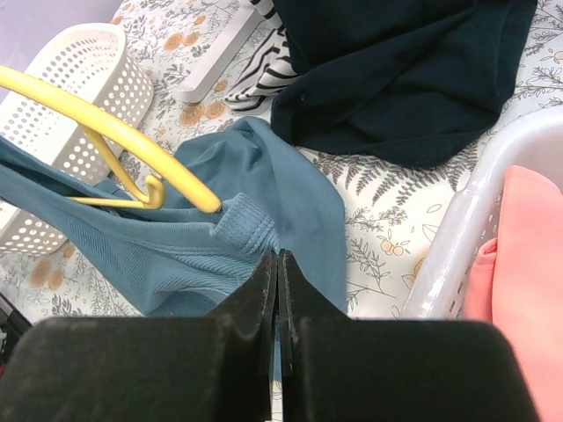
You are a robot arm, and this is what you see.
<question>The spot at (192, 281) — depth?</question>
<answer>199 mm.</answer>
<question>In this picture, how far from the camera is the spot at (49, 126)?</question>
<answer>585 mm.</answer>
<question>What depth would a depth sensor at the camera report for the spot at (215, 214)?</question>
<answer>168 mm.</answer>
